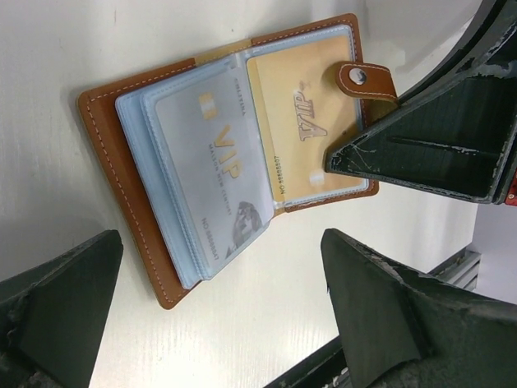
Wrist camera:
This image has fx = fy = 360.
how far ahead of the gripper tips is the brown card holder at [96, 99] along its axis
Answer:
around 3.2 cm
Is the gap between the fingertips and the yellow-orange card smaller than 20 cm?
Answer:
yep
Measure the gap from the fingertips to the wallet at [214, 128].
Answer:
around 5.1 cm
Would lining up on the brown card holder mean heading right?
Answer:
nope
